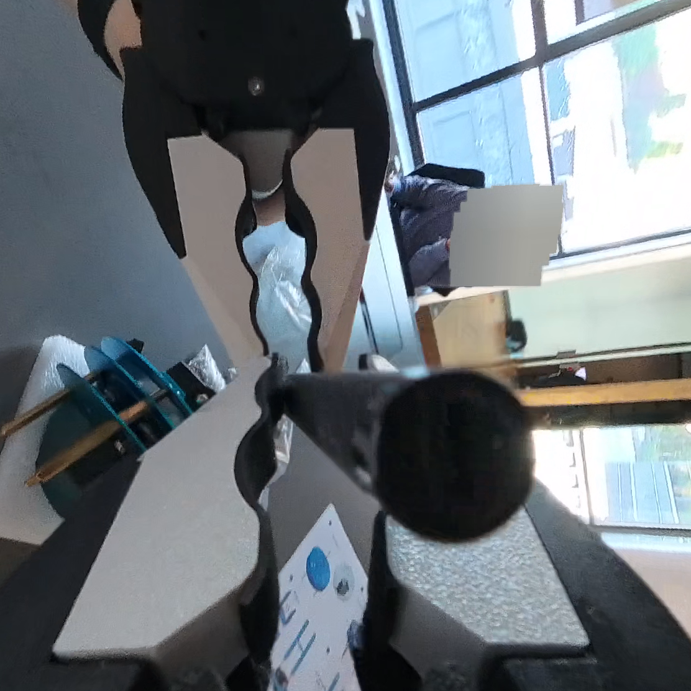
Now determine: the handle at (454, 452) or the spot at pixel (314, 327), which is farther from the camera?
The spot at pixel (314, 327).

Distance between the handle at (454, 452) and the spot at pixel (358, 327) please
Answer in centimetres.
62.8 cm.

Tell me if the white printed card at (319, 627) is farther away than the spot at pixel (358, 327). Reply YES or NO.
NO.

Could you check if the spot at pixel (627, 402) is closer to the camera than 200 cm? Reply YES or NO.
NO.

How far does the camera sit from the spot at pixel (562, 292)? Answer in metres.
3.552 m.

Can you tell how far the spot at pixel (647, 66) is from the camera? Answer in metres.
3.067 m.

